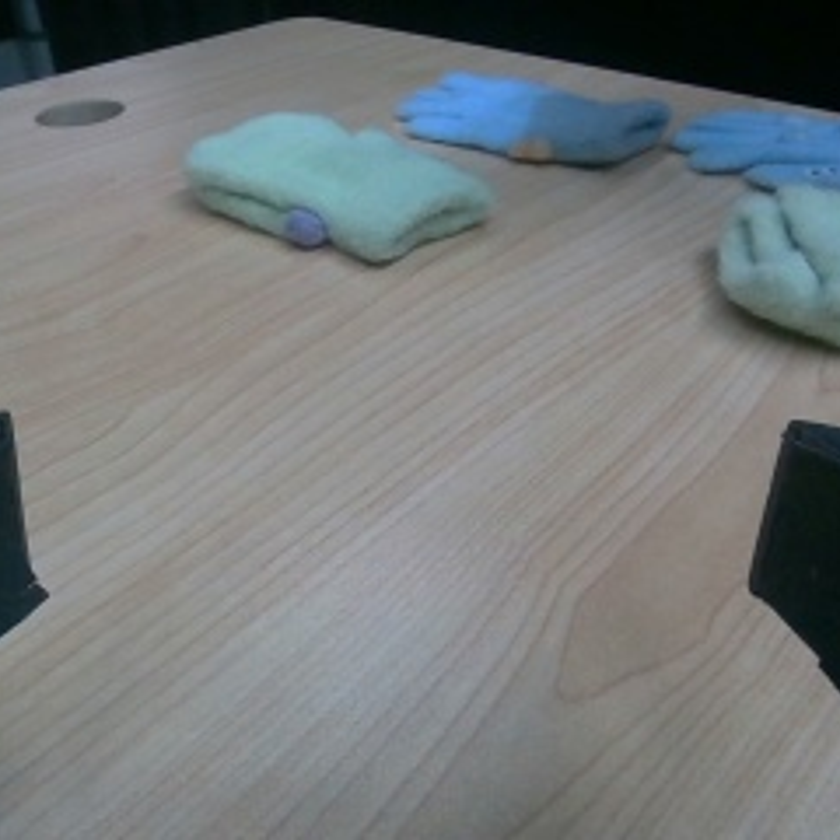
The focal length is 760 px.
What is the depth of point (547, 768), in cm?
12.9
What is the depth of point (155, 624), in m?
0.15
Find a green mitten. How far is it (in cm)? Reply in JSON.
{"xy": [337, 183], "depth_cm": 28.3}
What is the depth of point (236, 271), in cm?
27.2
